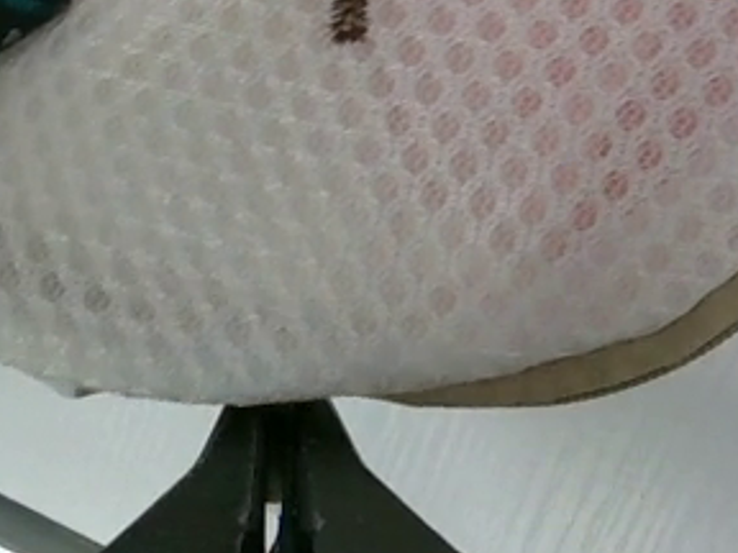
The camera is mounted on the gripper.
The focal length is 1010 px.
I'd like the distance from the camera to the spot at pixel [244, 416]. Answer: Approx. 12.7 cm.
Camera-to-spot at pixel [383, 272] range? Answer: Approx. 11.3 cm.
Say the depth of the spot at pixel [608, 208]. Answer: Approx. 11.1 cm.
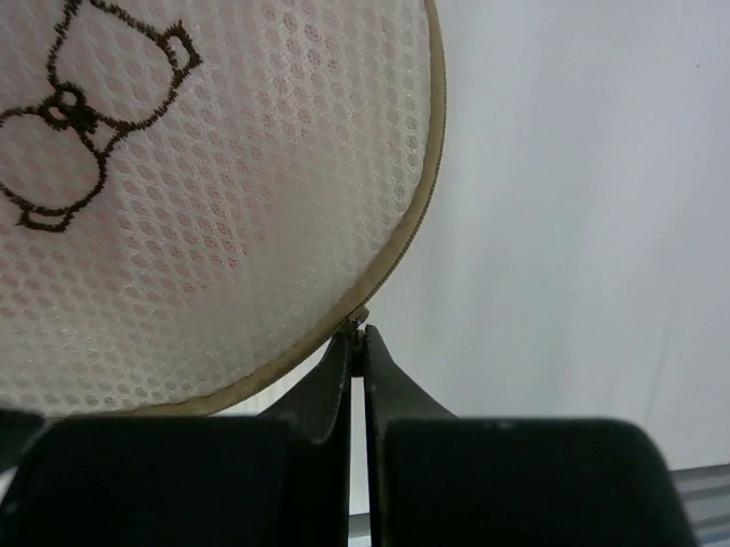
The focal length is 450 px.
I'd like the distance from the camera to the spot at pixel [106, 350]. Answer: Approx. 10.8 cm.
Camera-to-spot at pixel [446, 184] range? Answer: Approx. 24.4 cm.
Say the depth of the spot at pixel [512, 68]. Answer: Approx. 24.5 cm.
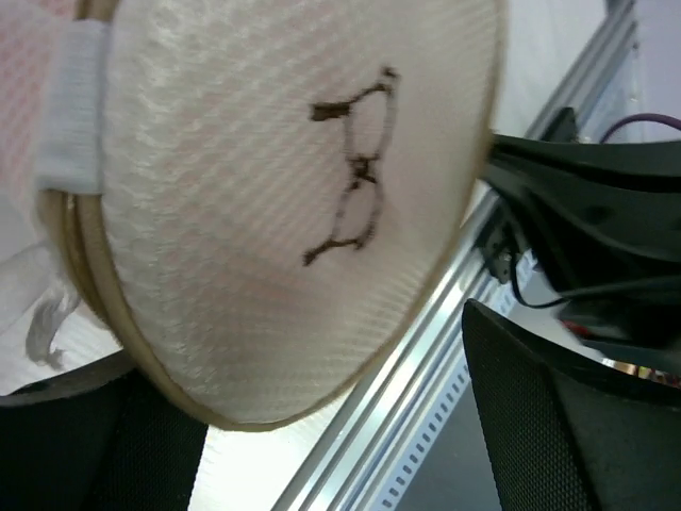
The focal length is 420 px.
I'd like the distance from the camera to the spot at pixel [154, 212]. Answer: Approx. 7.0 cm.
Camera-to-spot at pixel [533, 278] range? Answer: Approx. 47.5 cm.
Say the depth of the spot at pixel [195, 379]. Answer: Approx. 9.1 cm.
